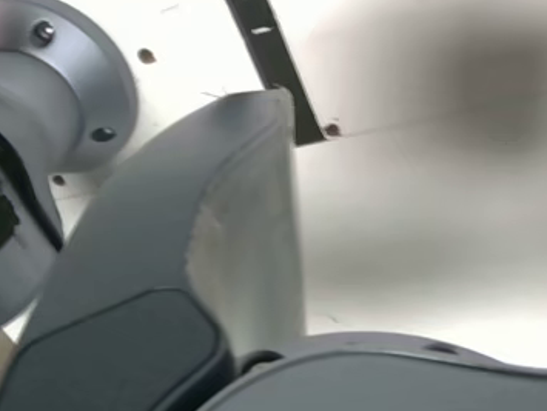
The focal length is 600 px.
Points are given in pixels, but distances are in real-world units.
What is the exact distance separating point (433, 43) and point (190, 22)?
0.386ft

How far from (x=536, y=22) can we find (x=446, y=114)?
6.1 centimetres

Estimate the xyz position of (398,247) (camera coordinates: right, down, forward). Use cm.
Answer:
(7.4, 2.4, 35.9)

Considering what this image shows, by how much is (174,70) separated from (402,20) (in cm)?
11.8

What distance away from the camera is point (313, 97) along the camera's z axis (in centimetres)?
30.4

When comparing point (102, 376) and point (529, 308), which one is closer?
point (102, 376)

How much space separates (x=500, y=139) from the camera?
0.302 meters

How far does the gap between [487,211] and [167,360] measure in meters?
0.295

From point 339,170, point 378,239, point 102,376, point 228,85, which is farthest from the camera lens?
point 378,239

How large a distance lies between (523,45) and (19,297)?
0.818ft

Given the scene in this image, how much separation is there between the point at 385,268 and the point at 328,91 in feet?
0.414

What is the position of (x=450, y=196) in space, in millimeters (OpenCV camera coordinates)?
(97, -5, 329)

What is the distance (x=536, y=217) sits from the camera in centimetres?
32.9

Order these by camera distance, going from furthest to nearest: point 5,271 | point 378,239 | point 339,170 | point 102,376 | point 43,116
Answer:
point 378,239 > point 339,170 > point 43,116 > point 5,271 > point 102,376

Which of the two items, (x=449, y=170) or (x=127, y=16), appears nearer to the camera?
(x=127, y=16)

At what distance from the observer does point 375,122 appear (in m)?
0.308

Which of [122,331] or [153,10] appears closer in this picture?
[122,331]

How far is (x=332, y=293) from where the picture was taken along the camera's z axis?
0.393 m

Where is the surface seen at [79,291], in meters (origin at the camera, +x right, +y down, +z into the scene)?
(-0.024, 0.011, 0.076)

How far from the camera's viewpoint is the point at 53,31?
28.8 cm

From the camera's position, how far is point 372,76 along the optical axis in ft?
0.955

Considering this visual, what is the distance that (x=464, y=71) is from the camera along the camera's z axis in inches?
11.09

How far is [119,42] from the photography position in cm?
30.2
